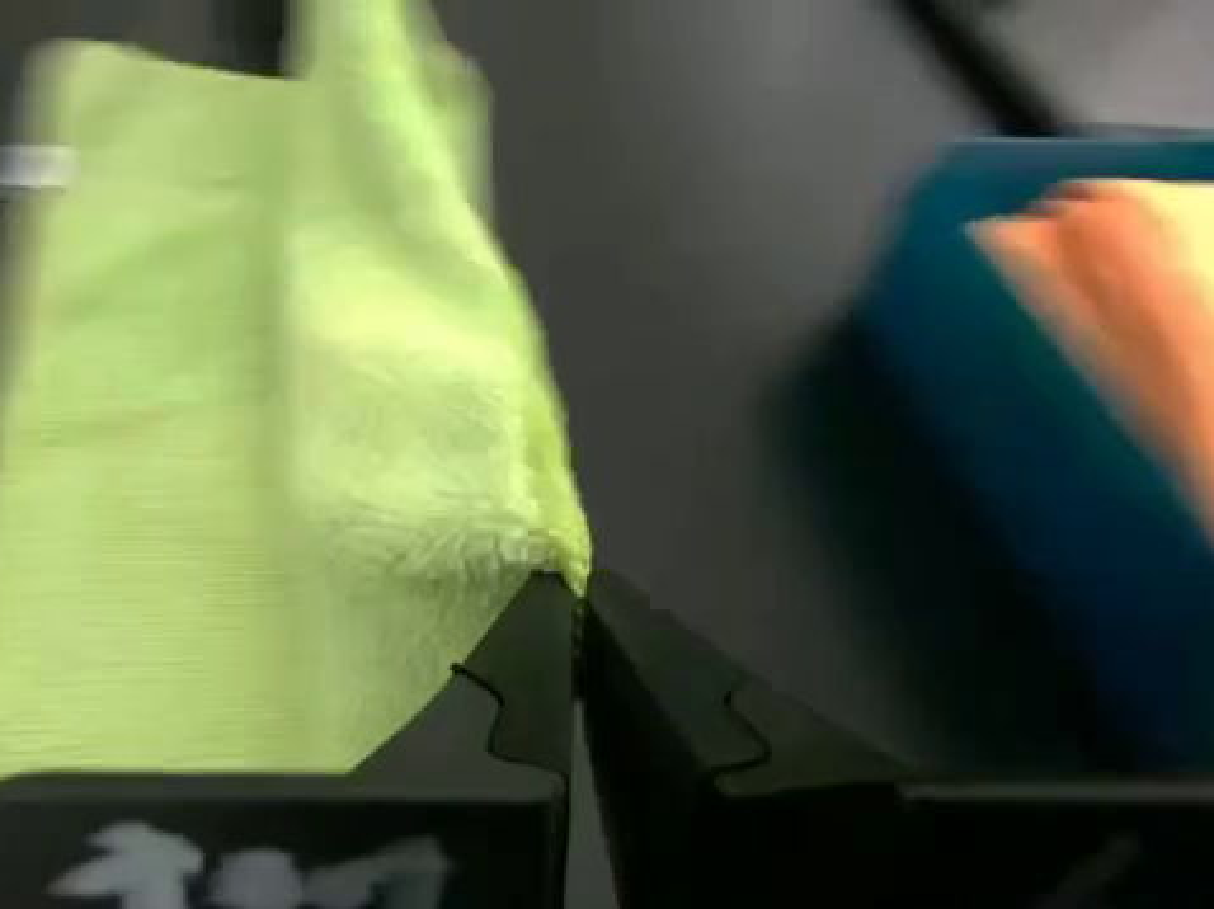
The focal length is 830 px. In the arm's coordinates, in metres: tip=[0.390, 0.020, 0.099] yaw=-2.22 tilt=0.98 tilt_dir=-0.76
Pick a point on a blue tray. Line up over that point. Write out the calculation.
Blue tray: at (1174, 633)
Spot straight below the gripper: (460, 792)
Offset right in the picture ≈ 0.183 m
Offset up in the picture ≈ 0.038 m
Picture right, in the arm's axes = (cos(yaw), sin(yaw)) = (cos(-2.22), sin(-2.22)) = (-0.605, -0.797)
Picture up, in the arm's axes = (-sin(yaw), cos(yaw)) = (0.797, -0.605)
Move = offset right · picture right + offset up · picture up = 0.183 · (-0.605, -0.797) + 0.038 · (0.797, -0.605) = (-0.080, -0.169) m
Target = tip + move = (0.390, 0.020) + (-0.080, -0.169) = (0.310, -0.149) m
Distance to move = √((-0.080)² + (-0.169)²) = 0.187 m
Lined up before moving (within 0.02 m)? 0.187 ≥ 0.02, so no
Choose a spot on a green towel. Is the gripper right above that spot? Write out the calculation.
Green towel: at (265, 493)
Spot straight below the gripper: (460, 792)
Offset right in the picture ≈ -0.057 m
Offset up in the picture ≈ 0.075 m
Picture right, in the arm's axes = (cos(yaw), sin(yaw)) = (cos(-2.22), sin(-2.22)) = (-0.605, -0.797)
Picture up, in the arm's axes = (-sin(yaw), cos(yaw)) = (0.797, -0.605)
Move = offset right · picture right + offset up · picture up = -0.057 · (-0.605, -0.797) + 0.075 · (0.797, -0.605) = (0.094, 0.000) m
Target = tip + move = (0.390, 0.020) + (0.094, 0.000) = (0.484, 0.020) m
Distance to move = √(0.094² + 0.000²) = 0.094 m
Lined up (within 0.02 m)? 0.094 ≥ 0.02, so no
